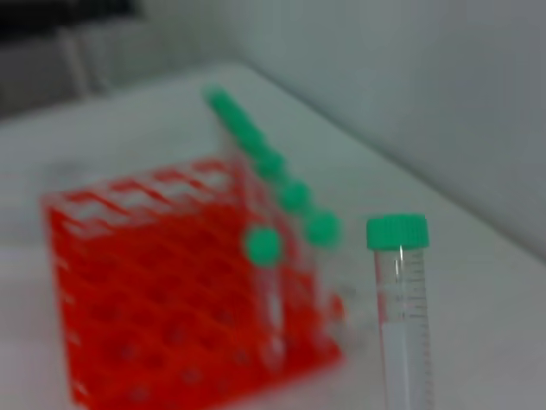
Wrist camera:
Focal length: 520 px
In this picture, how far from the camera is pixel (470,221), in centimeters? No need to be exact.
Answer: 46 centimeters
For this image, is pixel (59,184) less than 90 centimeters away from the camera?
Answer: yes
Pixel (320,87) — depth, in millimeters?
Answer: 623 millimeters
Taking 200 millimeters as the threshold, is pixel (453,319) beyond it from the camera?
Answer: yes
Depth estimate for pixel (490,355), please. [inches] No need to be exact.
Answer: 14 inches
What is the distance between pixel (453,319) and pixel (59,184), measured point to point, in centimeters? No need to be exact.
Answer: 38 centimeters
